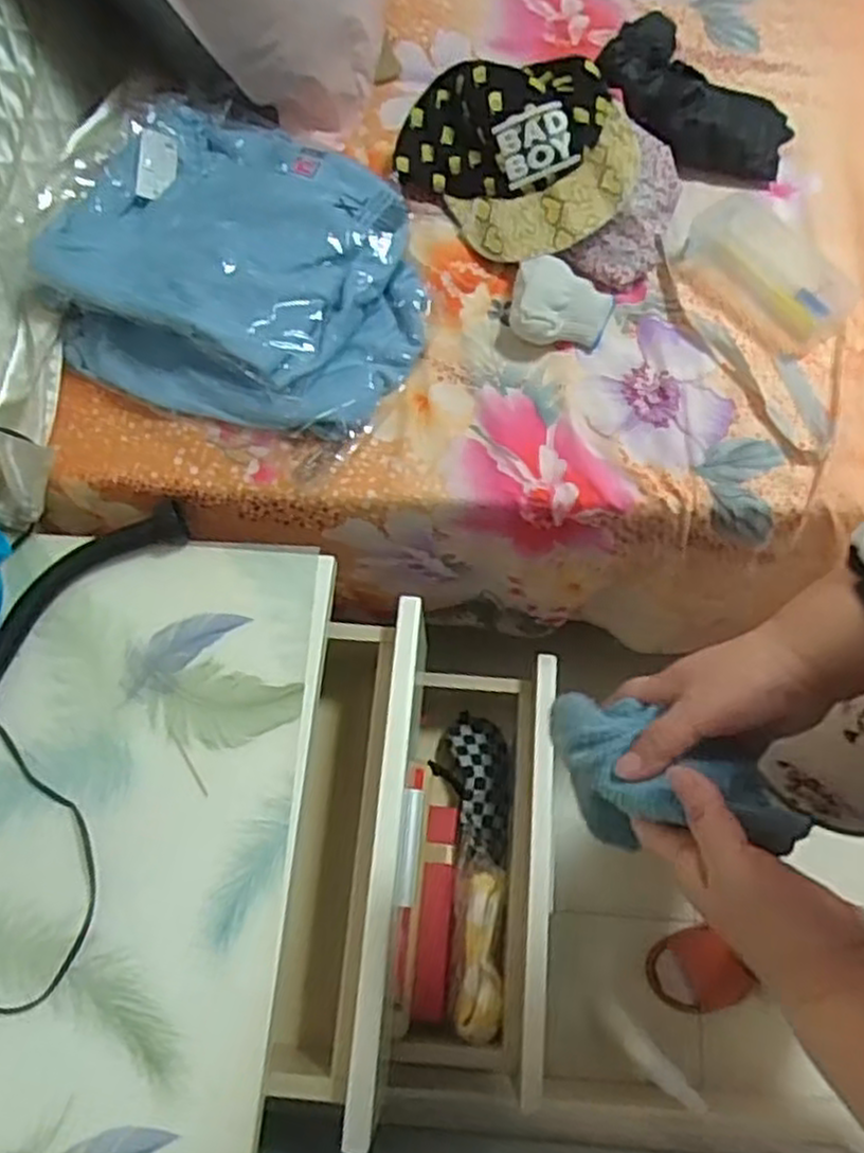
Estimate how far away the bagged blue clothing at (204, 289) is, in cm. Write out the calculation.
Edges: (30, 271), (419, 271)
Actual size ≈ 38.4 cm
Apparent size = 419 − 30 = 389 px
Focal length ≈ 800 px
Distance = focal length × actual size / apparent size = 800 × 38.4 / 389 = 79.0 cm
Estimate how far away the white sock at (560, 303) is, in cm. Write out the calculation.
Edges: (510, 304), (614, 304)
Actual size ≈ 10.2 cm
Apparent size = 614 − 510 = 104 px
Distance = focal length × actual size / apparent size = 800 × 10.2 / 104 = 78.5 cm
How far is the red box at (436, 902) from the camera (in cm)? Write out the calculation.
Edges: (443, 806), (427, 1024)
Actual size ≈ 25.0 cm
Apparent size = √((443 − 427)² + (1024 − 806)²) = 219 px
Distance = focal length × actual size / apparent size = 800 × 25.0 / 219 = 91.3 cm
